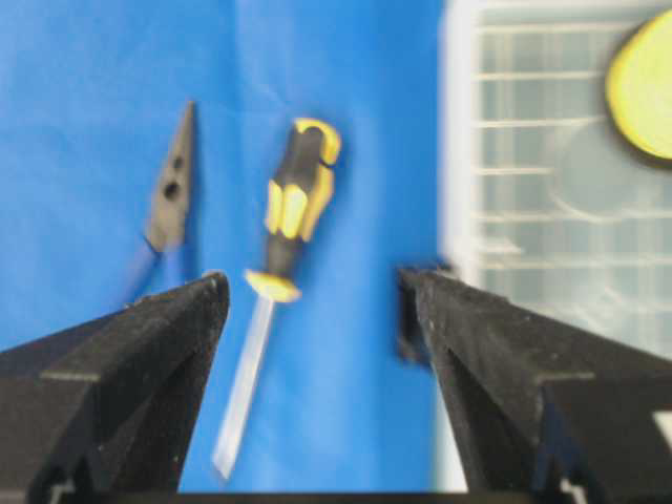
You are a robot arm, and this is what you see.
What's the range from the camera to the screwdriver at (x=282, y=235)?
Somewhere near 31.8 centimeters.
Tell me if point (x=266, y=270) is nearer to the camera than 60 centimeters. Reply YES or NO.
YES.
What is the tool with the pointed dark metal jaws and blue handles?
A pair of pliers
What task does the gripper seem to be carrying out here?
It seems to be reaching down to pick up or sort hand tools on a blue surface.
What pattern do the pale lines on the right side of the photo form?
Grid
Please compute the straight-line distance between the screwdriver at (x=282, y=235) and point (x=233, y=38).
~10.9 centimeters
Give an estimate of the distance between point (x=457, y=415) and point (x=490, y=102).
approx 24.6 centimeters
